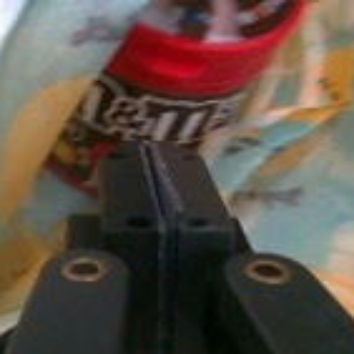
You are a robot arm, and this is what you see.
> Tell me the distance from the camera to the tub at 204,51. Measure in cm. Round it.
12 centimeters
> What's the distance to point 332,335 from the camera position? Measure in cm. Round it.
6 centimeters
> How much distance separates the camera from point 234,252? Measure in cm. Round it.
9 centimeters
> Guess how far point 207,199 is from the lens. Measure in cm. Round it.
9 centimeters
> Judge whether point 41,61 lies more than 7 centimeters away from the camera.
yep
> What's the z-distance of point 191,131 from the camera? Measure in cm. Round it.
14 centimeters
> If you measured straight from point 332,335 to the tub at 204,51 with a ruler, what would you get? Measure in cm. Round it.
7 centimeters
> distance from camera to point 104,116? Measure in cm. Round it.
14 centimeters
